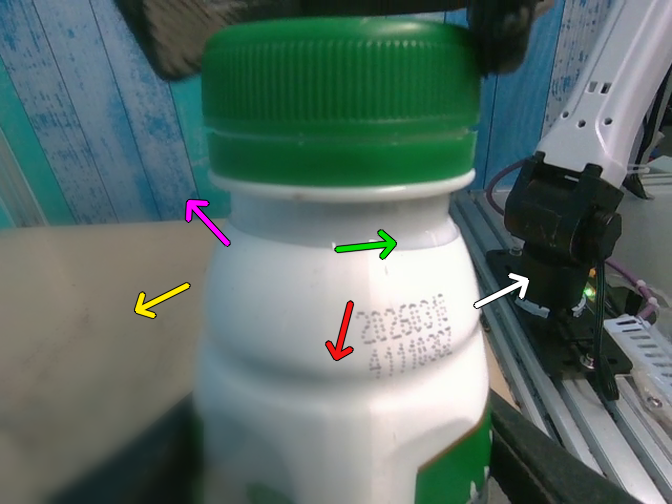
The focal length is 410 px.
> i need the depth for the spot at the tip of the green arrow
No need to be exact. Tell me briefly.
Approximately 5 centimeters.
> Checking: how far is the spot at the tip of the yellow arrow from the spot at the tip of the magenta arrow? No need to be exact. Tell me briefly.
roughly 29 centimeters
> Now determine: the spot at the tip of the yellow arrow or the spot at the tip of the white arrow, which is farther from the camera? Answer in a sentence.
The spot at the tip of the yellow arrow, it's more distant.
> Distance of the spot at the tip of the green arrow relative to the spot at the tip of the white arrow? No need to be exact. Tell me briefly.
Looks like 38 centimeters.
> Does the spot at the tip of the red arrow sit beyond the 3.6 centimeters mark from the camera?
yes
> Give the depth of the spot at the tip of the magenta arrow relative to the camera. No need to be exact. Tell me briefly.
About 71 centimeters.
